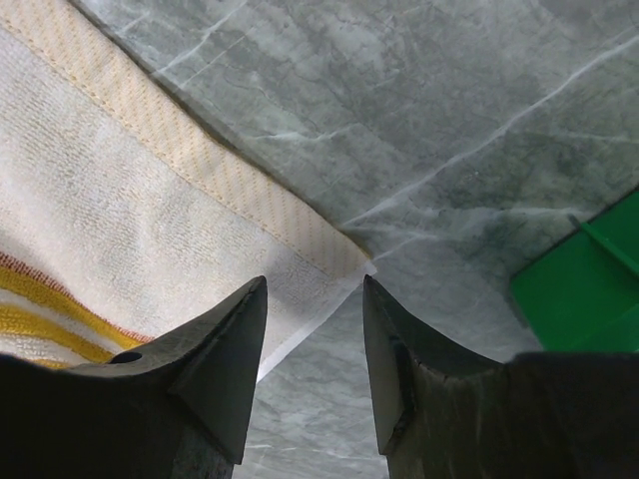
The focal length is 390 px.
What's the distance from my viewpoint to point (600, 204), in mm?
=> 148 millimeters or so.
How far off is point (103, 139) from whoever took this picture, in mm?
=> Approximately 126 millimeters.
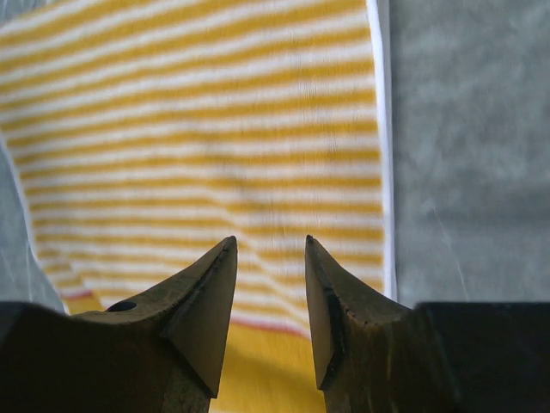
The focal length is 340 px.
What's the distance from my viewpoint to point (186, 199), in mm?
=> 261 millimeters or so.
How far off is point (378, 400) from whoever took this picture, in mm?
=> Approximately 49 millimeters.
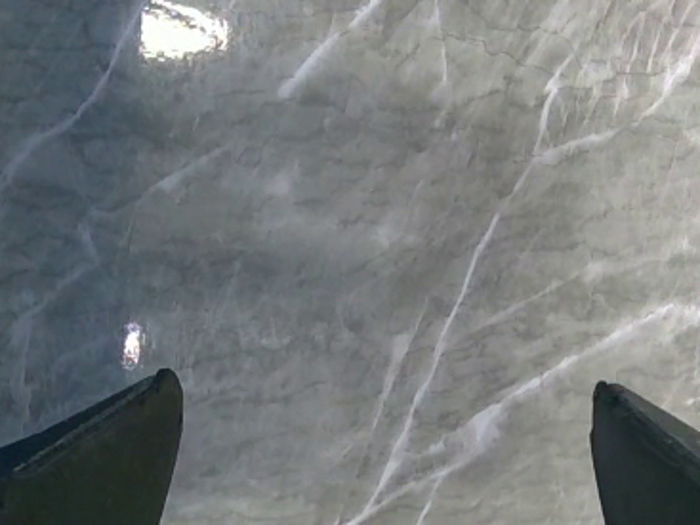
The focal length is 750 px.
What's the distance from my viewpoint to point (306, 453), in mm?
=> 250 millimeters or so.
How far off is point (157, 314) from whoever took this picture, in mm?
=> Approximately 231 millimeters.
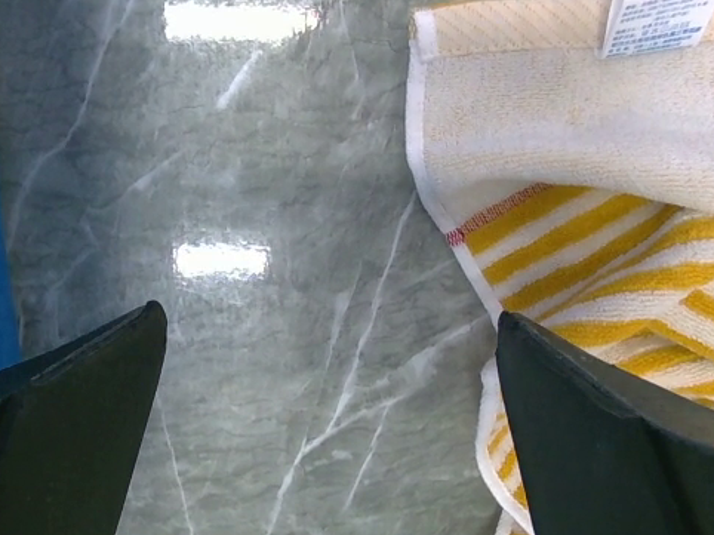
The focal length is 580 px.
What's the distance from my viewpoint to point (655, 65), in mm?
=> 206 millimeters or so.
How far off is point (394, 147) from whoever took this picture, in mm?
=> Approximately 214 millimeters.
